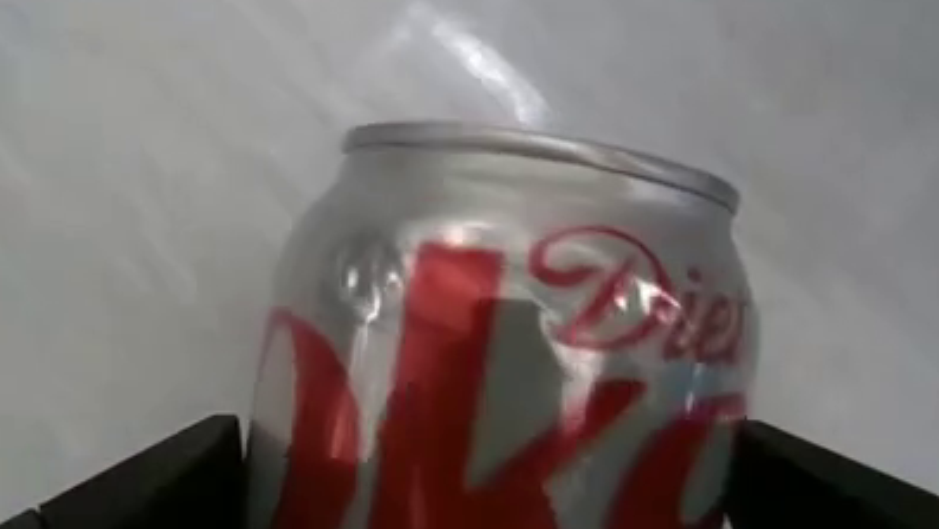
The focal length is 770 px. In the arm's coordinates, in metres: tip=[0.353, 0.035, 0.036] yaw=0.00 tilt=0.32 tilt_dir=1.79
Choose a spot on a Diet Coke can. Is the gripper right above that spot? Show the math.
Diet Coke can: pixel (513, 342)
Where the gripper would land: (487, 448)
Gap right in the picture: about 0.003 m
Gap up in the picture: about 0.017 m
Picture right, in the arm's axes = (cos(yaw), sin(yaw)) = (cos(0.00), sin(0.00)) = (1.000, 0.000)
Picture up, in the arm's axes = (-sin(yaw), cos(yaw)) = (0.000, 1.000)
Move = gap right * picture right + gap up * picture up = 0.003 * (1.000, 0.000) + 0.017 * (0.000, 1.000) = (0.003, 0.017) m
New position = tip + move = (0.353, 0.035) + (0.003, 0.017) = (0.356, 0.052) m
Length of the move = sqrt(0.003^2 + 0.017^2) = 0.017 m
Lined up (within 0.02 m)? 0.017 < 0.02, so yes
